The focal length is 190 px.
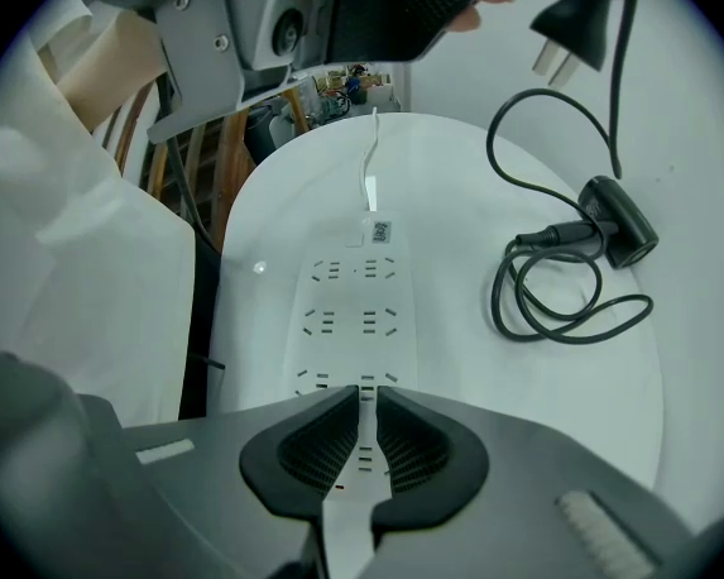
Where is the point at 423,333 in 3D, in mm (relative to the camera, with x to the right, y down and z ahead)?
(50, 35, 147)

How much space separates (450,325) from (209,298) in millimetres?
241

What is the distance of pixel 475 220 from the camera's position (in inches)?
7.44

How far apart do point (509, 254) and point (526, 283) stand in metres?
0.032

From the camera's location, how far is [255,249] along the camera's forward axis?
8.26 inches

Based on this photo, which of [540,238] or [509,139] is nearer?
[540,238]

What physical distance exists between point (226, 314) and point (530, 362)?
0.289m

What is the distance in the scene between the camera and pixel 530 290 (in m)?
0.145

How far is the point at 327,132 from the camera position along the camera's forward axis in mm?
350

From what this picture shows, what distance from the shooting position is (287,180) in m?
0.272

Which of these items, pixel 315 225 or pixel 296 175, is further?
pixel 296 175

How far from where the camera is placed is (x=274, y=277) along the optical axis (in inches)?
7.39

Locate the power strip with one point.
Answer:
(359, 310)

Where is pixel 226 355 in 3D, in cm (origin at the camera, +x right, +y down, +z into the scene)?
(-13.1, 6.3, 15.7)

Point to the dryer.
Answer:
(618,221)

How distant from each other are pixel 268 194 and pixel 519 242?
0.337 m

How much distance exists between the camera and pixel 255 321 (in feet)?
0.553

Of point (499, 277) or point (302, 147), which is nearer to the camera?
point (499, 277)

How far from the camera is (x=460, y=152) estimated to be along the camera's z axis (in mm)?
256
